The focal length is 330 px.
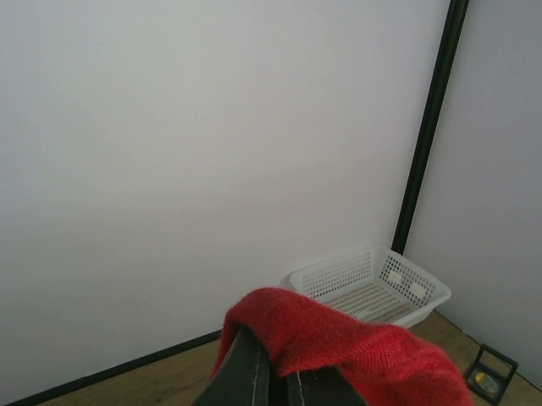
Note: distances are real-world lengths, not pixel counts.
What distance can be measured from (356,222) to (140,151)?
0.61m

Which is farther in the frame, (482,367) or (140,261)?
(482,367)

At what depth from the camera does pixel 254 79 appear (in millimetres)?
627

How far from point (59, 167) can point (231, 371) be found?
58.8cm

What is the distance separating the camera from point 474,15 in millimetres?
769

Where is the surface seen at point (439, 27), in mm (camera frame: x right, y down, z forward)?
(399, -434, 796)

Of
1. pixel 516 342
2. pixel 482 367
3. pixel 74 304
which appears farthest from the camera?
pixel 516 342

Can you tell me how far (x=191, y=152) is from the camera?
627 mm

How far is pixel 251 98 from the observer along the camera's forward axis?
0.64 metres

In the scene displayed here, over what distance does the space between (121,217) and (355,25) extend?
1.987 feet

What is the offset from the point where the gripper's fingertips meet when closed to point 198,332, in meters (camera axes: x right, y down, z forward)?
(-0.189, 0.281, 0.726)

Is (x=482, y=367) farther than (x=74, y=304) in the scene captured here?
Yes

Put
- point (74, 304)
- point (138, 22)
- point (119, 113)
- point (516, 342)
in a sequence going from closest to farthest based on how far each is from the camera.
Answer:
point (138, 22) < point (119, 113) < point (74, 304) < point (516, 342)

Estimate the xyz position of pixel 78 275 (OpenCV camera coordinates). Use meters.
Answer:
(-0.368, 0.130, 0.617)

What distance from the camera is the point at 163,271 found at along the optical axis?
27.65 inches

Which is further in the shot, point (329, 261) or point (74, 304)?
point (329, 261)

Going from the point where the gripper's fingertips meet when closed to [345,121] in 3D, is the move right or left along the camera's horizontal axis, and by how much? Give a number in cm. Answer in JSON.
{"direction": "right", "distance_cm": 16.4}

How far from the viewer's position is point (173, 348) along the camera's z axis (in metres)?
0.79

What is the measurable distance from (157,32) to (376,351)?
1.892 feet

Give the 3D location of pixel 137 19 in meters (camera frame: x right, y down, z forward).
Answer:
(-0.208, -0.283, 0.499)

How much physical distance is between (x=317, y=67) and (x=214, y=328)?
66.5cm

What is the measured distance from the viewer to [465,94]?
81.8cm

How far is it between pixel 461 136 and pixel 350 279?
494 mm

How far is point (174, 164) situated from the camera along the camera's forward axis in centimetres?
62.1

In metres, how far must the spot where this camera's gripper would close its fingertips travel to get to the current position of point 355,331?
0.03

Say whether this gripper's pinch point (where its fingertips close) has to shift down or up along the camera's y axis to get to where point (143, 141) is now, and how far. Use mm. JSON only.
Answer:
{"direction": "up", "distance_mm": 147}

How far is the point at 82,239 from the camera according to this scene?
0.59m
